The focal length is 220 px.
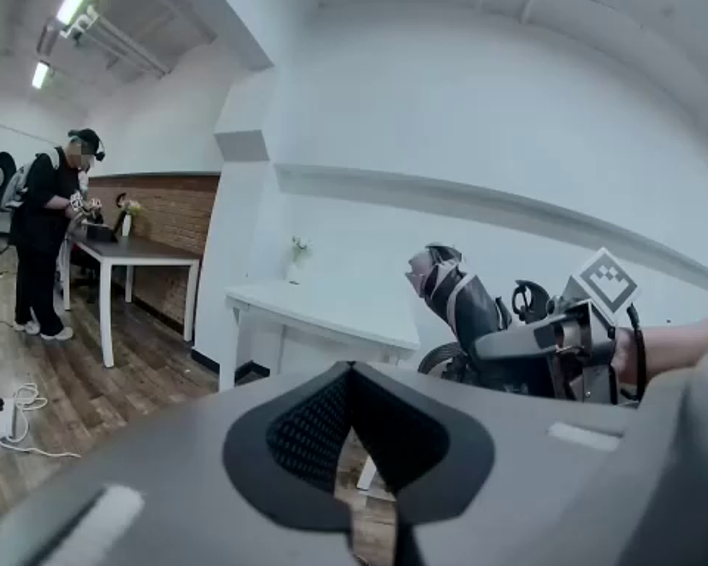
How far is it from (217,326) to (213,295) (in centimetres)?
21.2

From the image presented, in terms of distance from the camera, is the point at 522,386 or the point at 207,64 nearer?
the point at 522,386

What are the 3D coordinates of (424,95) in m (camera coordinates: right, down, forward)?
(0.430, -1.099, 1.011)

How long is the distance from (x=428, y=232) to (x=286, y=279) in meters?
0.909

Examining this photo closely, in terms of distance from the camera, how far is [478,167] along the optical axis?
100.5cm

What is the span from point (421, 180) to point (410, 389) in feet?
4.107

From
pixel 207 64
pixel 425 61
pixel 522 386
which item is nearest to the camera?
pixel 522 386

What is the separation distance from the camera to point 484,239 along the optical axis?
1.175 metres

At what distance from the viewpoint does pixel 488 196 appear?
3.633 feet

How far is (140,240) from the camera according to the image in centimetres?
157.8

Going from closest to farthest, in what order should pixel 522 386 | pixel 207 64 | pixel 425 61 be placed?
pixel 522 386
pixel 425 61
pixel 207 64

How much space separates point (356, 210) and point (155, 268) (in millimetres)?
2062

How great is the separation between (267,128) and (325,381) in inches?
57.11

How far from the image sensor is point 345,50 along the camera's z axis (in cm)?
105.7

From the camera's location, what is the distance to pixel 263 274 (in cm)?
142.6

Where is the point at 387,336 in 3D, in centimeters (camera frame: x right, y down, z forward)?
(10.9, 17.9, 73.1)

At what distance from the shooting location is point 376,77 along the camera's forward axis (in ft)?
3.436

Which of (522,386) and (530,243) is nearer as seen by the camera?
(522,386)

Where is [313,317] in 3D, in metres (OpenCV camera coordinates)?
(-0.141, 0.123, 0.775)

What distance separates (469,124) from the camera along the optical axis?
985mm

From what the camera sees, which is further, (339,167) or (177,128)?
(177,128)

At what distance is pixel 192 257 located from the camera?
1556 millimetres

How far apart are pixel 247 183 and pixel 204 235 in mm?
703
